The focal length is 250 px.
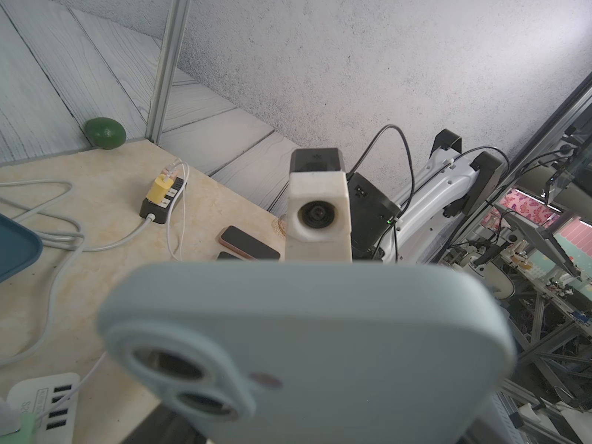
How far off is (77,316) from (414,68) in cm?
86.5

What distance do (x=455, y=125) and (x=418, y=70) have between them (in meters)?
0.18

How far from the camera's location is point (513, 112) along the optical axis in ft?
2.18

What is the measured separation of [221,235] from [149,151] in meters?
0.33

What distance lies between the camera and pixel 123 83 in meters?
0.65

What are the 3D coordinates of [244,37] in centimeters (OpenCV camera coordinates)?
(-15.2, -51.7, 77.9)

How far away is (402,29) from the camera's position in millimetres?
659

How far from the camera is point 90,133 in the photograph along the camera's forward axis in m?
0.58

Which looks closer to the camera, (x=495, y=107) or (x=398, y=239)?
(x=398, y=239)

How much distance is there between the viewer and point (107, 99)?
2.035 feet

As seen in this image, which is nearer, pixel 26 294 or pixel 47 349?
pixel 47 349

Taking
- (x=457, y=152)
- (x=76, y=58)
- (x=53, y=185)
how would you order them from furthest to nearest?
(x=76, y=58) > (x=53, y=185) > (x=457, y=152)

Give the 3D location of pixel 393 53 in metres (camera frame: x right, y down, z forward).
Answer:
(0.268, -0.428, 0.688)

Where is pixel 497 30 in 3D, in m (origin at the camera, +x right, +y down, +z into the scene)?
(0.488, -0.432, 0.605)

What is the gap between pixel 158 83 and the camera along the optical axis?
0.71m

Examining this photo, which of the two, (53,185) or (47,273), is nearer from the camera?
(47,273)

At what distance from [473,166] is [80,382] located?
1.860ft

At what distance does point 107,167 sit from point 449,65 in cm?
86.2

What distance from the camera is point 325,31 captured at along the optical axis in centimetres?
71.5

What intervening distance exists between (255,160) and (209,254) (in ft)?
1.36

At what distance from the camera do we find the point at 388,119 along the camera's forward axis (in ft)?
2.51

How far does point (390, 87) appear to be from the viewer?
0.72m

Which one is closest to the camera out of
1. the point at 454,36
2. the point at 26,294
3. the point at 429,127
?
the point at 26,294
